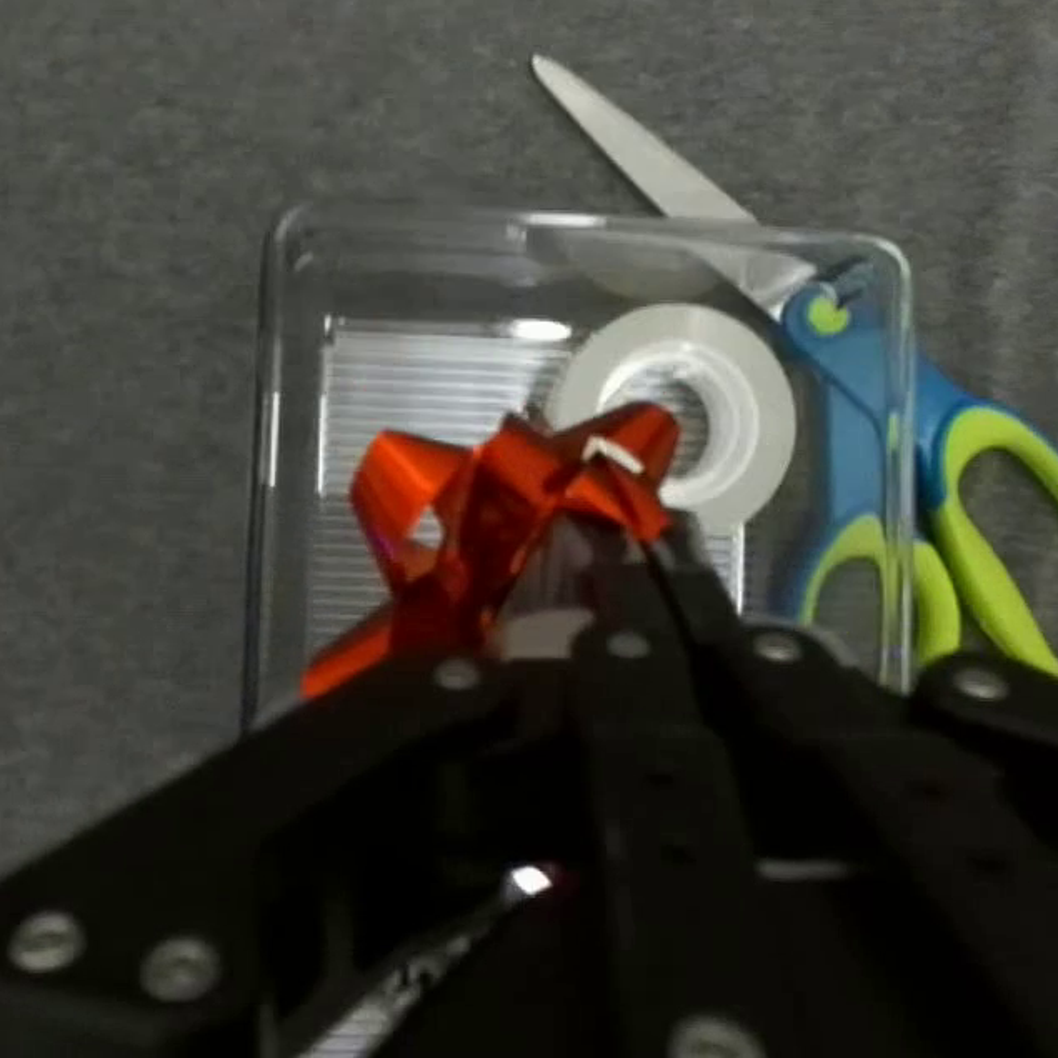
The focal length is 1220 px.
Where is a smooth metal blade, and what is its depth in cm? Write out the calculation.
Position in the image: (638, 150)
Endpoints: (532, 70), (713, 217)
Apparent size = sqrt((713 - 532)**2 + (217 - 70)**2) = 233 px
Actual size ~ 5.6 cm
Distance = focal length * actual size / apparent size = 1220 * 5.6 / 233 = 29.3 cm
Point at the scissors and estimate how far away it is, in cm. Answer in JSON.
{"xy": [938, 415], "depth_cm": 29.0}
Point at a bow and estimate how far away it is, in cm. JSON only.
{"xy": [505, 500], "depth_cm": 17.0}
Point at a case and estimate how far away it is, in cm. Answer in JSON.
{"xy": [422, 269], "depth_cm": 28.6}
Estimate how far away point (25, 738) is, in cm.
27.3
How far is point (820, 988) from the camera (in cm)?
8.3
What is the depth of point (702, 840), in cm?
9.0
